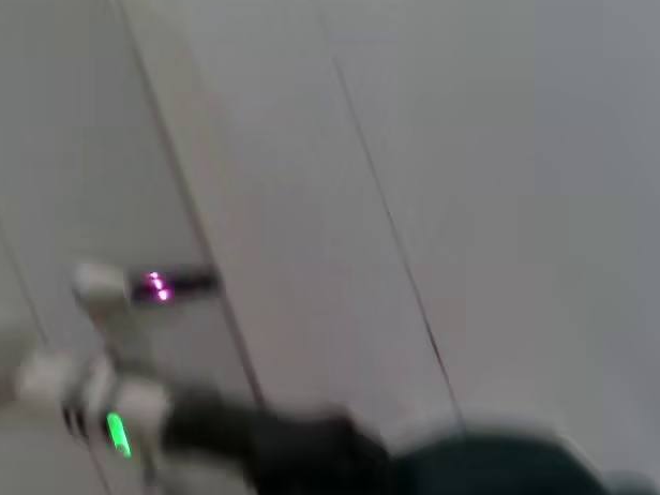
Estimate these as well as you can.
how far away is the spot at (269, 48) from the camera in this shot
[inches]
33.3 in
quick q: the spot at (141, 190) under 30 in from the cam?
No
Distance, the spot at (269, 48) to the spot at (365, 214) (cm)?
25.9 cm
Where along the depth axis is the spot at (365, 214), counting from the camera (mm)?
775 mm
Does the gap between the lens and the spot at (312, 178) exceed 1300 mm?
No
